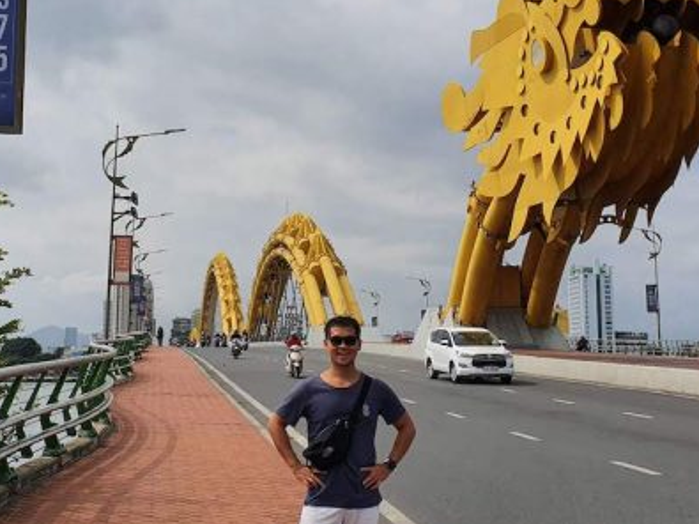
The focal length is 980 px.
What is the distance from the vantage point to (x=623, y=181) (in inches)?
1523

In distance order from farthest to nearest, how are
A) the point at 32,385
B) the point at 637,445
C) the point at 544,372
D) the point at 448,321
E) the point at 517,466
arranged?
the point at 448,321, the point at 544,372, the point at 637,445, the point at 517,466, the point at 32,385

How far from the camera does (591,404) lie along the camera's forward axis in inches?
921

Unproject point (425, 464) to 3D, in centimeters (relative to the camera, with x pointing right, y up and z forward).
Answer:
(96, -262, 1298)

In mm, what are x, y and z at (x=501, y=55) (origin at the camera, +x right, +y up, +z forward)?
(6424, 8814, 42721)

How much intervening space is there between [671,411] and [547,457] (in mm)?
8958

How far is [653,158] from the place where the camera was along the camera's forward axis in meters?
37.1

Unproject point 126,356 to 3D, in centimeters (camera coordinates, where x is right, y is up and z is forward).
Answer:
(-633, -270, 2741)

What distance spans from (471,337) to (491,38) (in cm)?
1615

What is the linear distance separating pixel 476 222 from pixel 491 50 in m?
8.03

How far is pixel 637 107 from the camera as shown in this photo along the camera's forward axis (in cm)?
3515

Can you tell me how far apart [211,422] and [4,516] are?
9.37 metres

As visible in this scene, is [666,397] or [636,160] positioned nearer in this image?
[666,397]

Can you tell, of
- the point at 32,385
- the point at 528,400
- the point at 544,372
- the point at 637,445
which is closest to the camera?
the point at 32,385

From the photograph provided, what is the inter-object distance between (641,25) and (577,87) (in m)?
3.14

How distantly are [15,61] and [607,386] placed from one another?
25.3 metres

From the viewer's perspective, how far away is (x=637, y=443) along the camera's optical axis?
15578 millimetres

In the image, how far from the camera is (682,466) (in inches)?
517

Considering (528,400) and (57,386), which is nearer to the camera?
(57,386)

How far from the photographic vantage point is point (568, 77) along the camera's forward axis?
37772mm

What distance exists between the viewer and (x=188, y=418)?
18.0 m

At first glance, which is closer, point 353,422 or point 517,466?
point 353,422

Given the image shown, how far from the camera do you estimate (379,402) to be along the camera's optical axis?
5.15 metres
